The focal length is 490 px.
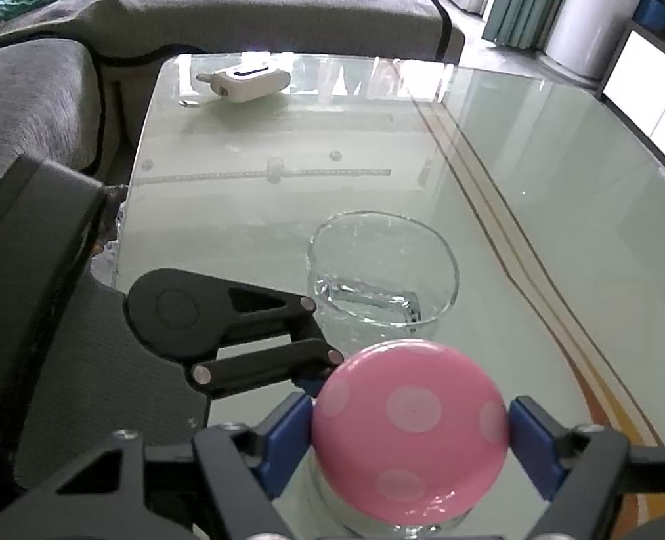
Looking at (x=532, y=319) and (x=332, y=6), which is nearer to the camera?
(x=532, y=319)

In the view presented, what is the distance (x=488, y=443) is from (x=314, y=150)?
0.529 m

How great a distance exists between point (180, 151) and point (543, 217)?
0.473m

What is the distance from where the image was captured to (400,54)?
138.2 cm

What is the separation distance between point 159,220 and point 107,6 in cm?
88.2

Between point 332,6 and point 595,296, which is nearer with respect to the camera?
point 595,296

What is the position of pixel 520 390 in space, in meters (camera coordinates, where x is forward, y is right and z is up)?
(0.398, 0.165, -0.107)

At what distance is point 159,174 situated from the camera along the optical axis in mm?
556

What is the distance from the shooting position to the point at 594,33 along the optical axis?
8.986 ft

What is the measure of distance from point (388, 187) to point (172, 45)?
89.7 cm

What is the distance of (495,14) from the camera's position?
304.2 centimetres

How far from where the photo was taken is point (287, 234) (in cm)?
50.6

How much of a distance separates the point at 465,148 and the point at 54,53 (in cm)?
90.3

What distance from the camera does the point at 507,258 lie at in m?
0.518

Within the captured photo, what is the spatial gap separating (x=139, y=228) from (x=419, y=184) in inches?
13.17

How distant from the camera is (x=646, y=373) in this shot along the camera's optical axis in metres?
0.424

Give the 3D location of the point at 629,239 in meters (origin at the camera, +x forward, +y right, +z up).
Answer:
(0.582, 0.407, 0.047)

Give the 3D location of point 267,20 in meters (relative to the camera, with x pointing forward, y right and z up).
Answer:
(1.169, -0.192, 0.662)

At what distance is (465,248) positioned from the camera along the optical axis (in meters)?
0.522

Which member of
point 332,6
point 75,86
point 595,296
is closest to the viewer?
point 595,296

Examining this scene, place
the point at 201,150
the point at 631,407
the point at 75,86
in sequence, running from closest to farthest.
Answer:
the point at 631,407 < the point at 201,150 < the point at 75,86

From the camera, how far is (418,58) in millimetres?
1410

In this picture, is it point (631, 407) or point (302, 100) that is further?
point (302, 100)
